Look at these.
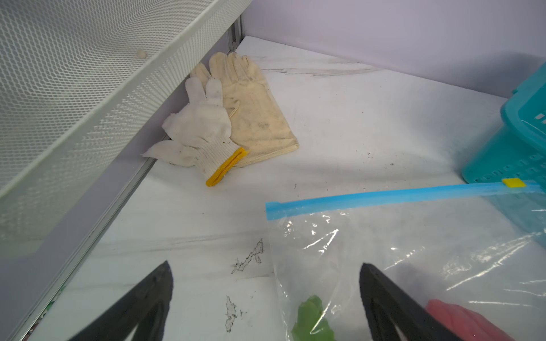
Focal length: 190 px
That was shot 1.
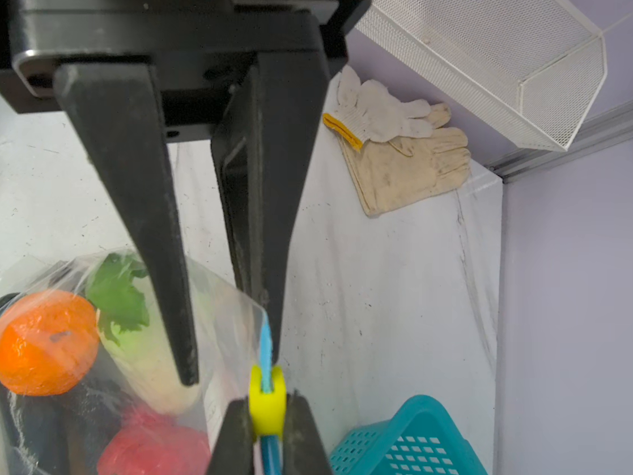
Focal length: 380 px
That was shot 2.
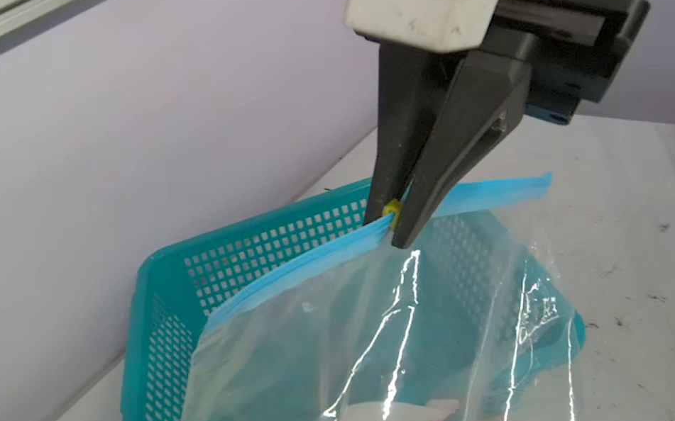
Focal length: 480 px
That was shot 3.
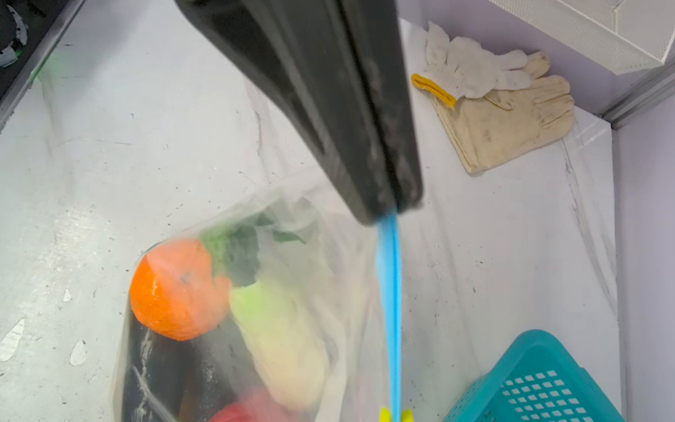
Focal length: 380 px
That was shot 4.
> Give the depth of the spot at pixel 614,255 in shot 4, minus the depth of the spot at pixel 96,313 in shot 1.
30.7 centimetres
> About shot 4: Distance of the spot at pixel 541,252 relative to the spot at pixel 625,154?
Around 27.5 centimetres
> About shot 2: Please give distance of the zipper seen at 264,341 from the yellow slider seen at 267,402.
Around 1.6 centimetres
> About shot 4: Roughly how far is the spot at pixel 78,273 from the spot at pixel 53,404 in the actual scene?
Around 9.7 centimetres
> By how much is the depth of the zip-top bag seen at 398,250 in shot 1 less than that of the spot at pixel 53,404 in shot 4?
9.0 centimetres
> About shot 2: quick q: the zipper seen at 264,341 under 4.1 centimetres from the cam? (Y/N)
N
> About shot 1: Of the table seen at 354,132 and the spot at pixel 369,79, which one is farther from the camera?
The spot at pixel 369,79
